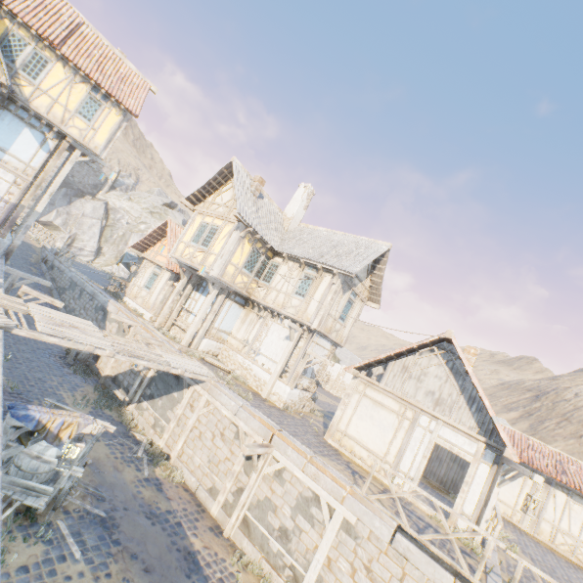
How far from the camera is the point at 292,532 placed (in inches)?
362

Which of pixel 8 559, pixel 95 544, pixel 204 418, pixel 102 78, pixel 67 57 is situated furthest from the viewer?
pixel 102 78

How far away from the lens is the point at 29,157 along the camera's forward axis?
616 inches

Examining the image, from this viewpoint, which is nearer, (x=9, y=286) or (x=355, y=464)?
(x=355, y=464)

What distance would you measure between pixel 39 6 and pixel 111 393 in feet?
61.0

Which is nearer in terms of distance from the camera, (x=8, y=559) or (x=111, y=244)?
(x=8, y=559)

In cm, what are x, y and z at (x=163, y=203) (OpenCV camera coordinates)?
(-2373, -1628, 5816)

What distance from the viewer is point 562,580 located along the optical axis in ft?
36.4

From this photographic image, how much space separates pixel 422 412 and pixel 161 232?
18605 millimetres

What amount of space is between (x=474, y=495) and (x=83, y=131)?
23361mm

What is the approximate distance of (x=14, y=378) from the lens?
12.3 meters

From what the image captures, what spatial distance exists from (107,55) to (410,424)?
78.9ft

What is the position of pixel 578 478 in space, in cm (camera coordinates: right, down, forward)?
(1451, 947, 1584)

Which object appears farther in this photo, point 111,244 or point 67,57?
point 111,244

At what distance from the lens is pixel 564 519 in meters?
15.3

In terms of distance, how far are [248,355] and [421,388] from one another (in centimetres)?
874

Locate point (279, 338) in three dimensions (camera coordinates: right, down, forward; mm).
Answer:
(-638, 2474, 16346)

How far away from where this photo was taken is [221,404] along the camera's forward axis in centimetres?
1193

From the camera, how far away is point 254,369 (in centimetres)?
1613

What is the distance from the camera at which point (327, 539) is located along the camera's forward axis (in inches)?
338

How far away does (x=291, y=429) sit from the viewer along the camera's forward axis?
1210 cm

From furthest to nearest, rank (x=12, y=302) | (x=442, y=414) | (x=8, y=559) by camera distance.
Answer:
(x=442, y=414) > (x=12, y=302) > (x=8, y=559)

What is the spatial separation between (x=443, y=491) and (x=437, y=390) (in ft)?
23.0
